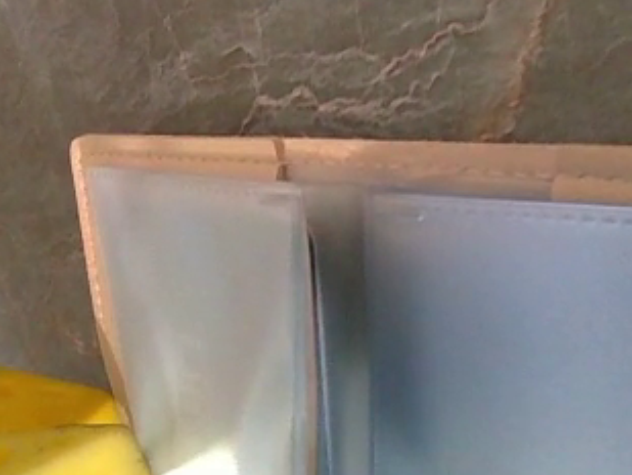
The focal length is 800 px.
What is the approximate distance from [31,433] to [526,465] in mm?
96

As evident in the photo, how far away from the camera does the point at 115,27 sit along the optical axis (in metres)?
0.157

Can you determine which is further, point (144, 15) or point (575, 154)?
point (144, 15)

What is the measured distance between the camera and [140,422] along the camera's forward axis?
157 mm

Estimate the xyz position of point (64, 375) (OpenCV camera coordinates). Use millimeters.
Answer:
(-62, 34, 194)

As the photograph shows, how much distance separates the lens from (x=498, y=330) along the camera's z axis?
0.304 ft

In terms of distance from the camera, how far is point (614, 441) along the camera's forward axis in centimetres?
8.2

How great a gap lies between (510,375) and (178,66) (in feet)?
0.272

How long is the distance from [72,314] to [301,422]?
0.090 metres

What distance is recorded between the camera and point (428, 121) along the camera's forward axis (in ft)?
0.339

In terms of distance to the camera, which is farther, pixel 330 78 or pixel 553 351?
pixel 330 78

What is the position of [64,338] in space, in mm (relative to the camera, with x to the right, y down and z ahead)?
(-61, 25, 191)

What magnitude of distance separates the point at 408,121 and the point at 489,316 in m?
0.028

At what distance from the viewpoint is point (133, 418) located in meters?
0.158

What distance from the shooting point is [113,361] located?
16.4 centimetres

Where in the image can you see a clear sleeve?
(207,326)

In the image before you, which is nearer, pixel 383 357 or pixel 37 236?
pixel 383 357

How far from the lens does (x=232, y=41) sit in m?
0.131
